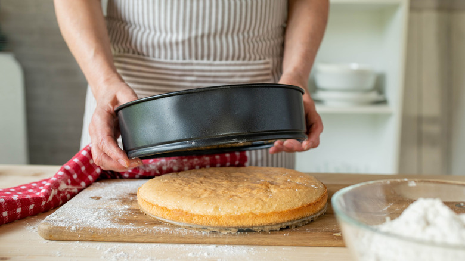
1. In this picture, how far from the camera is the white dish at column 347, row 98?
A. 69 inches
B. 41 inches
A
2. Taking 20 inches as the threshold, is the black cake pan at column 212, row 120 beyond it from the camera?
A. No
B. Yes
B
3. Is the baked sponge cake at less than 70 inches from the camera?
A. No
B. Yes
B
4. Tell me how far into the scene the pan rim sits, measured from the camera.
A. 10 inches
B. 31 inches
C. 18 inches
B
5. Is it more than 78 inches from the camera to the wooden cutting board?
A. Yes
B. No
B
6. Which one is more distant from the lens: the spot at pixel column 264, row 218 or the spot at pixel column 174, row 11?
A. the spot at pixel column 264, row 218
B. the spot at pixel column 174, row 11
B
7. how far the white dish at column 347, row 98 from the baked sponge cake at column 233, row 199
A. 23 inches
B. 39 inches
B
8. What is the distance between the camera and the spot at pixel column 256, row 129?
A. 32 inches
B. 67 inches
A
